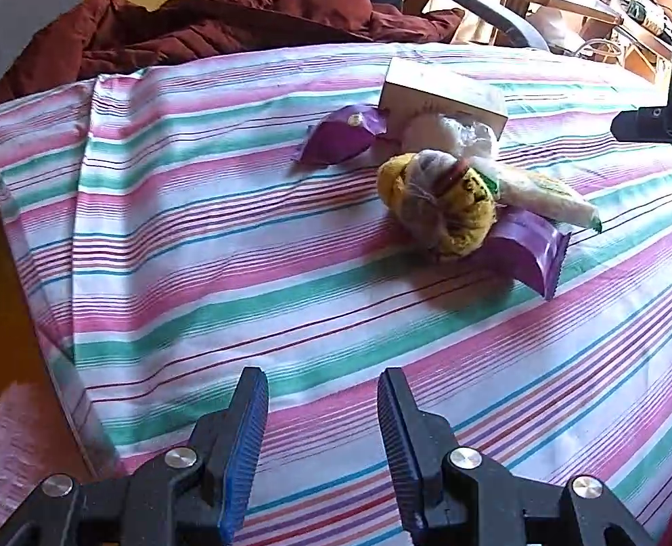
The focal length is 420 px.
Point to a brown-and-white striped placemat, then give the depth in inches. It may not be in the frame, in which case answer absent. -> absent
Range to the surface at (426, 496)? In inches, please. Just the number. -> 2.8
